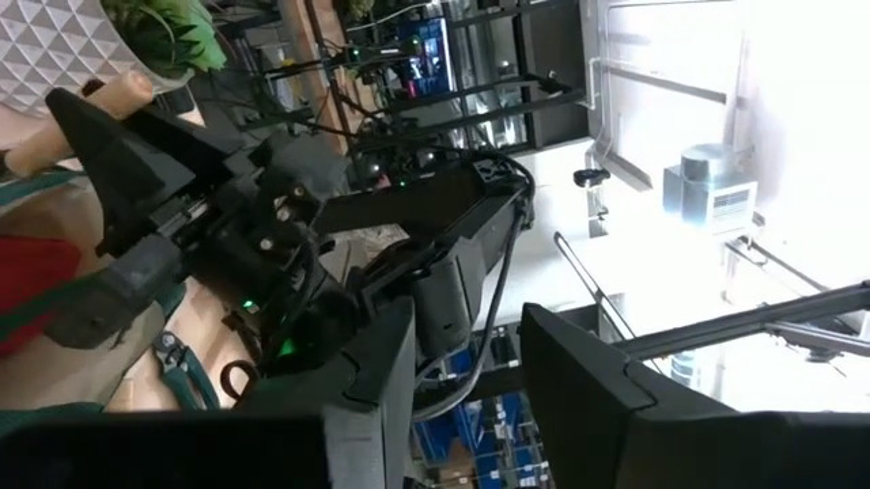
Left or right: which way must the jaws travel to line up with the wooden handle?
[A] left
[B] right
[A] left
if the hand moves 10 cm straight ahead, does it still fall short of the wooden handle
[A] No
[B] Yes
[B] Yes
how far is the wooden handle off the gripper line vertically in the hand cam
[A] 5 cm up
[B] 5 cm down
[A] 5 cm up
